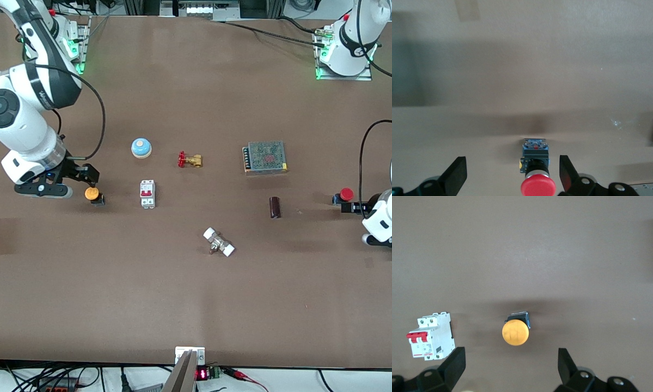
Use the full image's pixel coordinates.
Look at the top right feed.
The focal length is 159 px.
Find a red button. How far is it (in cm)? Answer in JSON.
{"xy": [537, 179], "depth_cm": 16.8}
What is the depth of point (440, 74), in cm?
19.5
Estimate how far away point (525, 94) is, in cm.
20.9
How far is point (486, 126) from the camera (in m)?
0.225
